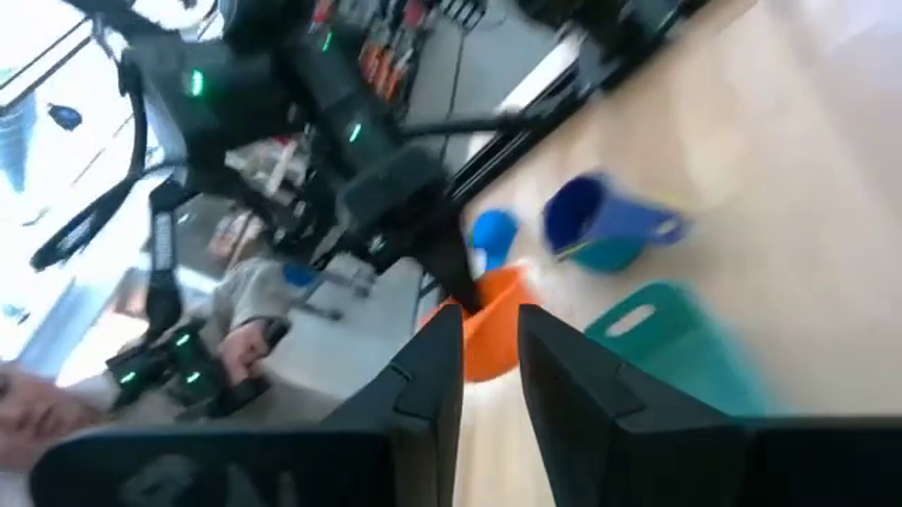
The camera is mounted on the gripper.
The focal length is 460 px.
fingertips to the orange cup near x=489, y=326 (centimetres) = 12
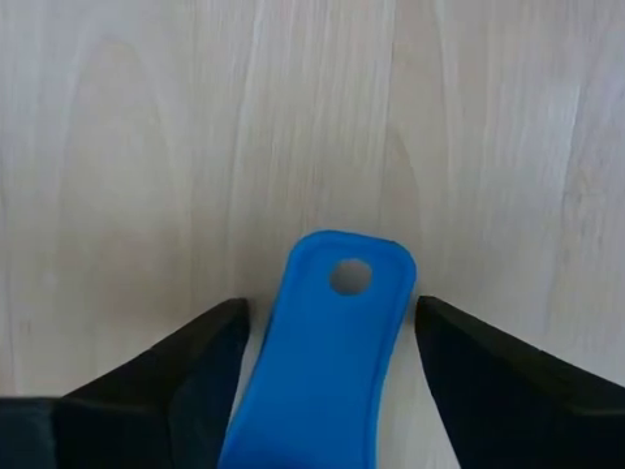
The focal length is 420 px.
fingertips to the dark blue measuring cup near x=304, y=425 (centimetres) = 3
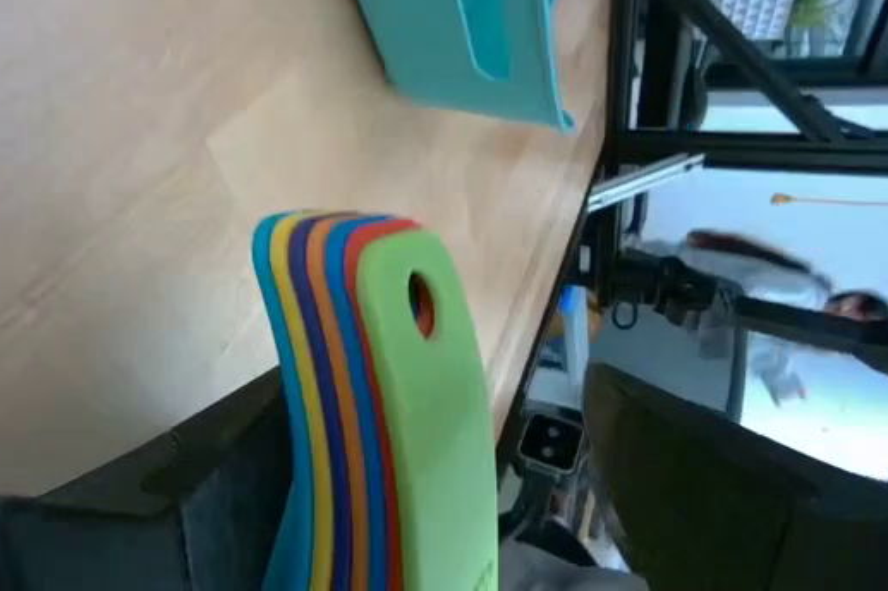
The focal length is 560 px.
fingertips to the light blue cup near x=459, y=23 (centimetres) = 10
